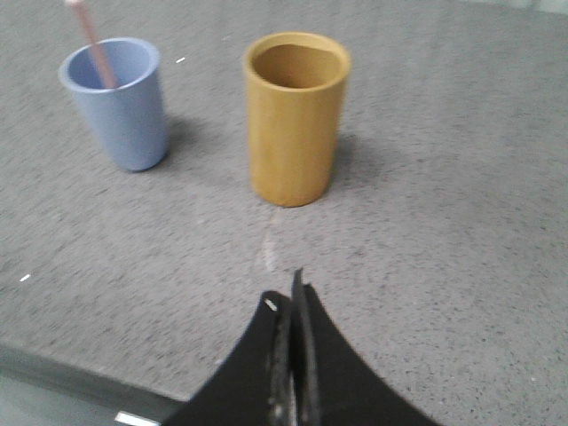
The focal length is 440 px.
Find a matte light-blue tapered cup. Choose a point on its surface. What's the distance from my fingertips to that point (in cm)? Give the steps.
Where the fingertips would meet: pixel (292, 322), depth ≈ 11.7 cm
Matte light-blue tapered cup: pixel (125, 117), depth ≈ 37.5 cm
Forward = object depth - fingertip depth = 37.5 - 11.7 = 25.8 cm
Right of the fingertips ≈ -13.6 cm
Down from the fingertips ≈ -10.5 cm
Straight-line distance = √(forward² + right² + down²) = √(25.8² + (-13.6)² + (-10.5)²) = 31.0 cm
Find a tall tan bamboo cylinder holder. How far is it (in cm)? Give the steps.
Location: (296, 71)
Edge pixels: (297, 32), (297, 205)
Size in pixels = 205 - 32 = 173 px
Real size ≈ 14.9 cm
Depth = focal length × real size / size in pixels = 440 × 14.9 / 173 = 37.9 cm
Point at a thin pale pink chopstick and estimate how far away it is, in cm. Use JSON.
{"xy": [101, 62], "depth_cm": 31.6}
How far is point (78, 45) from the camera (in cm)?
59.1
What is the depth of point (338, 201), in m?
0.415
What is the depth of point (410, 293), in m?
0.354
